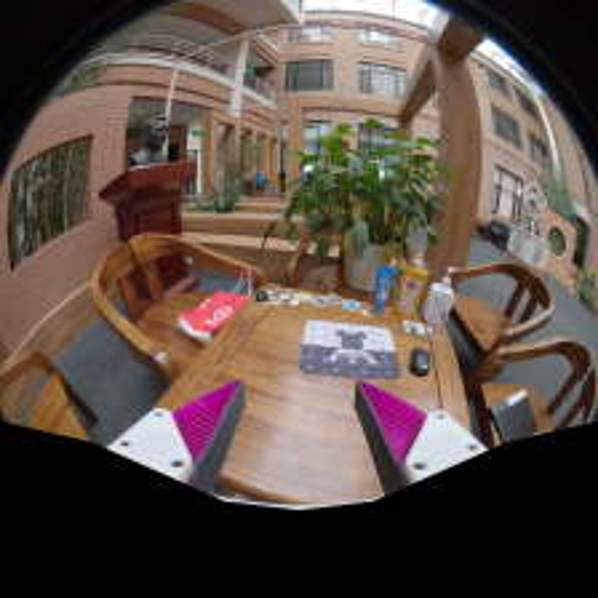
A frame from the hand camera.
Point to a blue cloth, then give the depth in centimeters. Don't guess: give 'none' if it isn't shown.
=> none
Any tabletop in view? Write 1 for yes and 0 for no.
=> 1
